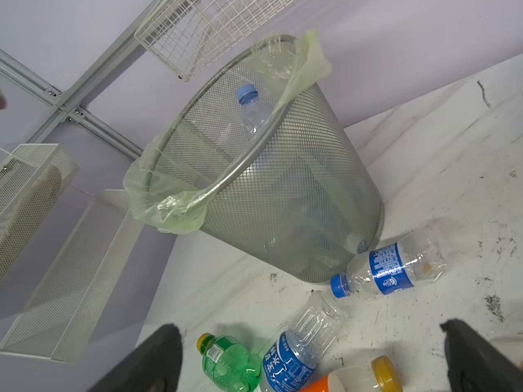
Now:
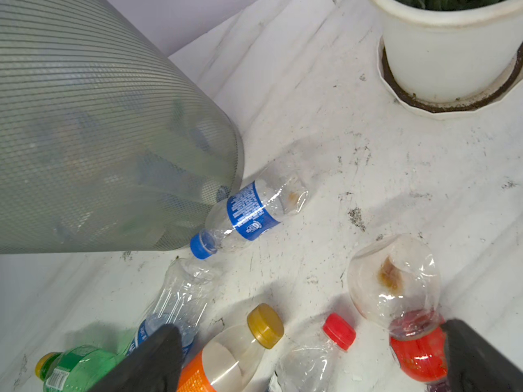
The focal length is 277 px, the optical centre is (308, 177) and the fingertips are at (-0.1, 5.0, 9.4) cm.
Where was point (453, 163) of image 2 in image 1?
out of view
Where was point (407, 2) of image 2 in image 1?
out of view
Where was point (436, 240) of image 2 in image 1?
out of view
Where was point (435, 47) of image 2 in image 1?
out of view
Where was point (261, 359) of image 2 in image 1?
out of view
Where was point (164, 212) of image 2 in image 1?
[314, 248]
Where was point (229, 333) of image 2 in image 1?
[348, 372]
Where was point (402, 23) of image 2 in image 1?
out of view
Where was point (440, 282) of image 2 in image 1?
out of view
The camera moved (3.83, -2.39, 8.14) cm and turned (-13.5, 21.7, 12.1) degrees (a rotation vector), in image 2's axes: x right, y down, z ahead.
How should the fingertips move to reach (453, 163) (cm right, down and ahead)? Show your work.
Same point in image 1: out of view, so can't triangulate
Depth by eye ≈ 29.9 cm
Right of the camera = (x - centre x) · depth / focal length = (453 - 308) · 29.9 / 277 = 15.7 cm
Down from the camera = (y - centre y) · depth / focal length = (163 - 177) · 29.9 / 277 = -1.5 cm
From the fingertips = (right, down, depth) - fingertips = (15.7, -1.5, 29.9) - (-0.1, 5.0, 9.4) = (15.8, -6.5, 20.5) cm
If I closed now, would that point be between the fingertips? no
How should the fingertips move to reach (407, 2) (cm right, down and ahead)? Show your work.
Same point in image 1: out of view, so can't triangulate
Depth by eye ≈ 21.5 cm
Right of the camera ≈ 7.7 cm
Down from the camera ≈ -12.7 cm
From the fingertips = (right, down, depth) - fingertips = (7.7, -12.7, 21.5) - (-0.1, 5.0, 9.4) = (7.8, -17.7, 12.1) cm
If I closed now, would that point be between the fingertips? no
